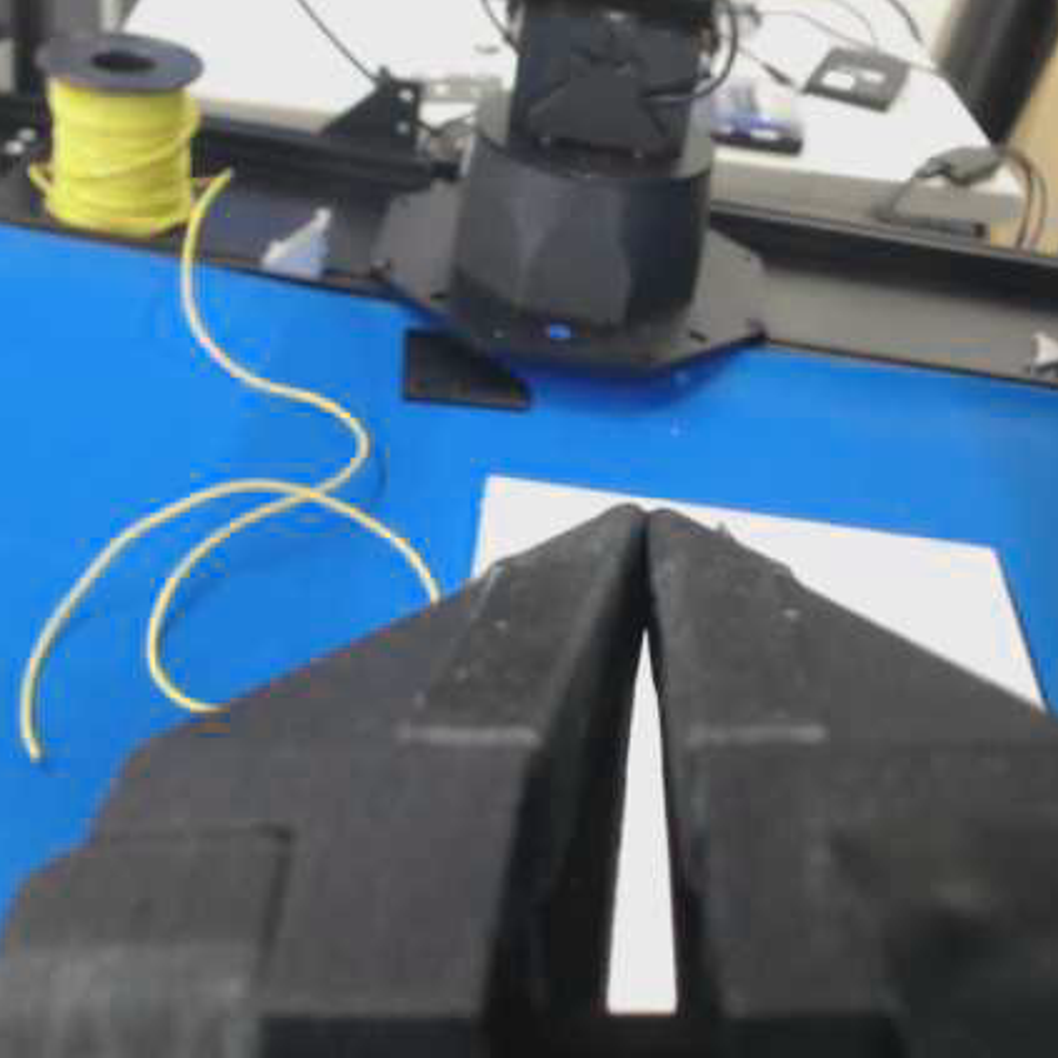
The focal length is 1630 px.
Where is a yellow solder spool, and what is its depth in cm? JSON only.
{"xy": [116, 136], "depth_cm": 79.4}
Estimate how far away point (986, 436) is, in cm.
80.1
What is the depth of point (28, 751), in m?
0.509
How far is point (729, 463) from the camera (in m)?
0.734
